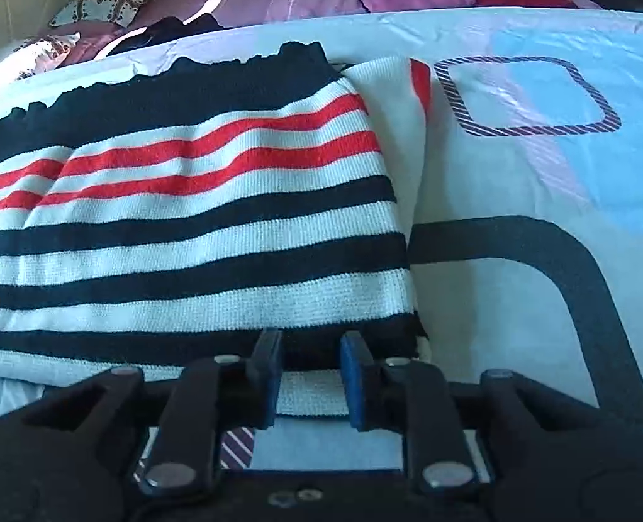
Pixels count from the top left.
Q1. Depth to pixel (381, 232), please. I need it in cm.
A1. 18.6

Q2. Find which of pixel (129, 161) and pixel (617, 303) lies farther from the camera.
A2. pixel (129, 161)

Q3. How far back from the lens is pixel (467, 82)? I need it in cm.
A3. 30.1

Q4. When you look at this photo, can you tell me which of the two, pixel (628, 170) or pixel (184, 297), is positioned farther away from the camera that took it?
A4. pixel (628, 170)

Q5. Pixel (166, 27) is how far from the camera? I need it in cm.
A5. 116.2

